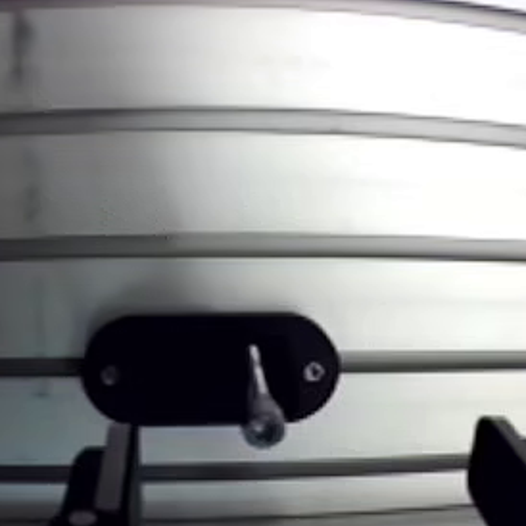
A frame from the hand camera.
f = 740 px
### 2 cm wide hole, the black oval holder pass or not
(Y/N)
N

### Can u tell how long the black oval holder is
10.5 cm

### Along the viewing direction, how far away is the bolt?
26.2 cm

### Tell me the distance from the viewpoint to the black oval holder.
28.8 cm

